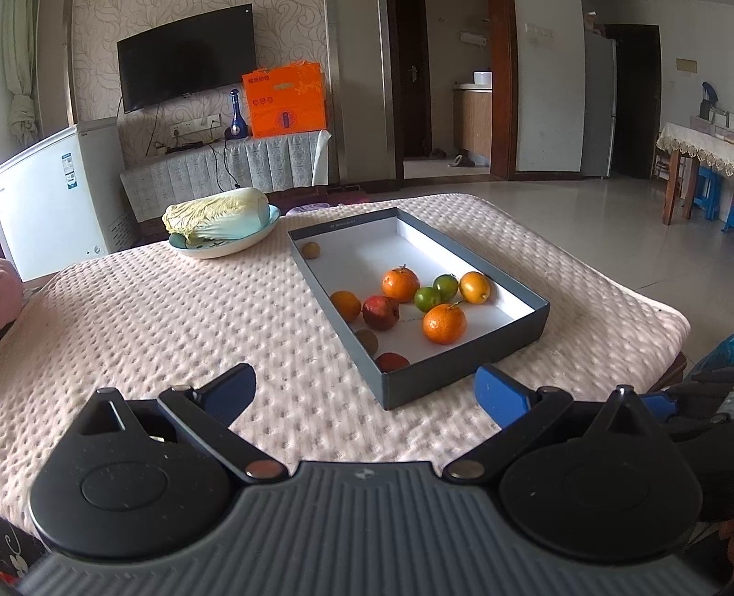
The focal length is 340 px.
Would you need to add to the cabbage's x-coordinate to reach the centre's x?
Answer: yes
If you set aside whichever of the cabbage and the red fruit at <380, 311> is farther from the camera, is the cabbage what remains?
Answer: no
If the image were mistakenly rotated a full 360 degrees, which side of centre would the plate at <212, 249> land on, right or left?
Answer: left
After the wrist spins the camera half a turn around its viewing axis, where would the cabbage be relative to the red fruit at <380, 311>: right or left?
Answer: right
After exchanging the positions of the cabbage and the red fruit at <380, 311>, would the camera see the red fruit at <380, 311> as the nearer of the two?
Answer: no
